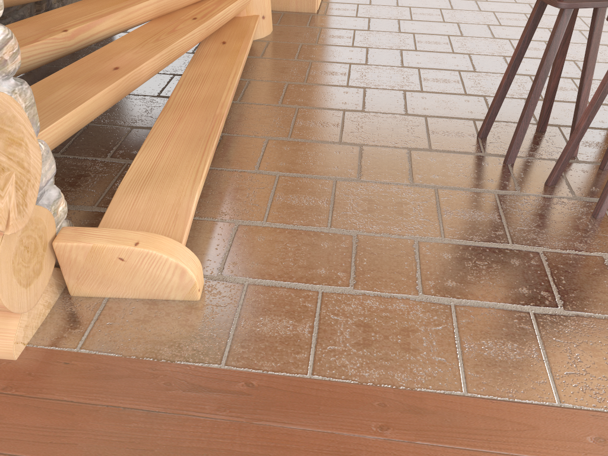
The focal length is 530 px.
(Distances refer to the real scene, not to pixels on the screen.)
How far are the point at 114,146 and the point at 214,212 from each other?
88 cm

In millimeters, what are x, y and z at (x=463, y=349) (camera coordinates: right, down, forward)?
(571, 435, 1886)

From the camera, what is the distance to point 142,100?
3438mm

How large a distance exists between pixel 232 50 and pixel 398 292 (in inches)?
91.3

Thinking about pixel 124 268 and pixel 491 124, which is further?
pixel 491 124

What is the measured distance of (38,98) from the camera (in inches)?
92.5

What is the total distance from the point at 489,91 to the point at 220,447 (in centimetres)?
308

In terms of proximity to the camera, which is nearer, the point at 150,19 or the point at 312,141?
the point at 312,141

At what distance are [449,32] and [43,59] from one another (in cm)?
339

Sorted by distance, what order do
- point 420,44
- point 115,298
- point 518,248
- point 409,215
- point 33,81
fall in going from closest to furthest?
point 115,298 < point 518,248 < point 409,215 < point 33,81 < point 420,44

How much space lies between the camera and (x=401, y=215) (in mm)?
2514

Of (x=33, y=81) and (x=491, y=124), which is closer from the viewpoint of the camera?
(x=491, y=124)

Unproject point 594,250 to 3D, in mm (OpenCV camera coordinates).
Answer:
(1290, 101, 2338)

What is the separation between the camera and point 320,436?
1.61 metres

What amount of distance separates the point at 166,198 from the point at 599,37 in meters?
2.23

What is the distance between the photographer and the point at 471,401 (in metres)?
1.72

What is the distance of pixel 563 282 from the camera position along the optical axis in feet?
7.12

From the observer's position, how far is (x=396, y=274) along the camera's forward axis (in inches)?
86.1

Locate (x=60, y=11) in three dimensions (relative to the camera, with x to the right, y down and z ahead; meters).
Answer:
(-1.41, -1.25, 3.05)

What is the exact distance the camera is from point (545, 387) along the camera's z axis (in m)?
1.77

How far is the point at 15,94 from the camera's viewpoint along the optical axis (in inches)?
67.4

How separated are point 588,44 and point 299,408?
2279mm

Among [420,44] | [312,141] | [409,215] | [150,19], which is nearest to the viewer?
[409,215]
